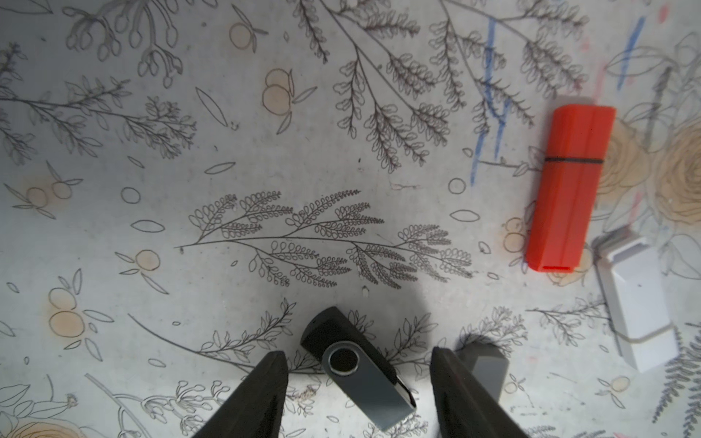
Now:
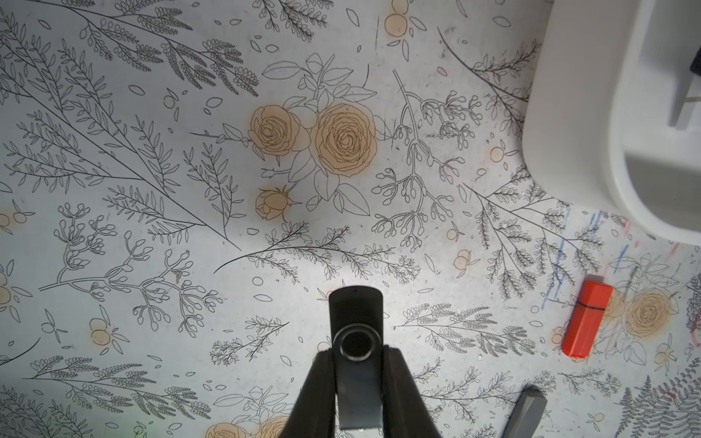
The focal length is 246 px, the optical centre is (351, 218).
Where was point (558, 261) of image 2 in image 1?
[488, 73]
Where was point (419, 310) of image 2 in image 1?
[219, 211]
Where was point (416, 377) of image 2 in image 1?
[252, 338]
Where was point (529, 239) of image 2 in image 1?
[415, 28]
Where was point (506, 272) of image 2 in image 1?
[379, 110]
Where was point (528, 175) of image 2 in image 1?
out of view
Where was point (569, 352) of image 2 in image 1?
[538, 263]
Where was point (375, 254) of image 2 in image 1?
[93, 99]
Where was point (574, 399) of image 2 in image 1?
[568, 355]
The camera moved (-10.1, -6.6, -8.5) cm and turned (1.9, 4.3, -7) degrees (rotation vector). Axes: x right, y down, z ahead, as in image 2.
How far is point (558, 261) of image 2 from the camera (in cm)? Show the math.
Match in image 1: (488, 73)
Lens distortion: small, but non-square pixels can throw off triangulation
Depth by eye ≈ 17.3 cm
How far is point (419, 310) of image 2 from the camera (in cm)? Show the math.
Match in image 1: (219, 211)
Lens distortion: small
With the camera's turn undone = (219, 211) rotated by (-1.9, -4.3, 7) degrees = (196, 201)
Disparity in x = 196 − 419 = -223 px
Pixels from centre = 196 − 351 = -155 px
Depth = (focal length × move right − pixels from centre × move ahead) ÷ disparity = (246 × (-10.1) − (-155) × (-8.5)) ÷ (-223) = (-2484.6 − 1317.5) ÷ (-223) = -3802.1 ÷ (-223) = 17.0 cm
